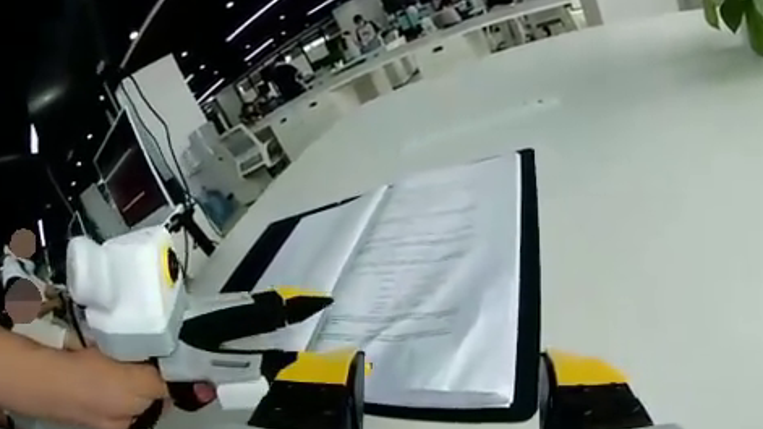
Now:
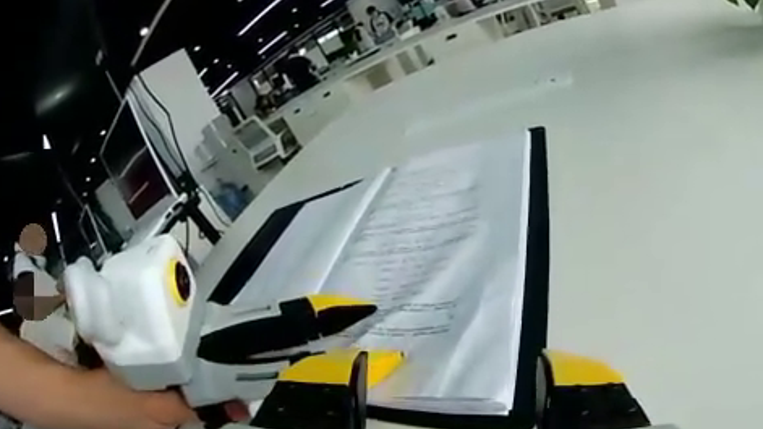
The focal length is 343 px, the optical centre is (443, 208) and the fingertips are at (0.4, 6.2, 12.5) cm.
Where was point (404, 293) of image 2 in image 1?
[406, 303]
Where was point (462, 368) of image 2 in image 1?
[466, 366]
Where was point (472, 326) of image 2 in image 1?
[473, 330]
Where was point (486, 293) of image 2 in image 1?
[485, 302]
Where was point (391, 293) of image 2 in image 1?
[393, 302]
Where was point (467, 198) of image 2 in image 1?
[464, 216]
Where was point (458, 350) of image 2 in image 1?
[459, 351]
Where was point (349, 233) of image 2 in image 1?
[351, 248]
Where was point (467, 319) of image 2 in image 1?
[468, 324]
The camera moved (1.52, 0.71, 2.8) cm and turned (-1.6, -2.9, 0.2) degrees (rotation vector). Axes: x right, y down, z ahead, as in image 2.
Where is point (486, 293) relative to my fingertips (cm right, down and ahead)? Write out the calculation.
In image 1: (485, 302)
Lens distortion: small
Without the rotation = (485, 302) rotated by (1.6, 2.9, -0.2) degrees = (503, 292)
Parallax in x = 503 - 486 = 17 px
Pixels from centre = 503 - 443 = 60 px
Depth = (focal length * move right - pixels from centre * move ahead) / parallax = (343 * 1.52 - 60 * 2.8) / 17 = (521.36 - 168) / 17 = 353.36 / 17 = 20.8 cm
Right of the camera: about 2.7 cm
Down from the camera: about 5.4 cm
From the fingertips = (right, down, depth) - fingertips = (2.7, 5.4, 20.8) - (0.4, 6.2, 12.5) = (2.3, -0.8, 8.3) cm
Would the fingertips close on that exact spot? no
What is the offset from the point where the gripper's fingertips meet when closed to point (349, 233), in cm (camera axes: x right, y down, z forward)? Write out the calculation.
In image 1: (351, 248)
Lens distortion: small
Without the rotation = (351, 248) rotated by (1.6, 2.9, -0.2) degrees = (370, 238)
Parallax in x = 370 - 349 = 21 px
Pixels from centre = 370 - 443 = -73 px
Depth = (focal length * move right - pixels from centre * move ahead) / parallax = (343 * 1.52 - (-73) * 2.8) / 21 = (521.36 - (-204.4)) / 21 = 725.76 / 21 = 34.6 cm
Right of the camera: about -9.8 cm
Down from the camera: about 2.7 cm
From the fingertips = (right, down, depth) - fingertips = (-9.8, 2.7, 34.6) - (0.4, 6.2, 12.5) = (-10.2, -3.5, 22.1) cm
Would the fingertips close on that exact spot? no
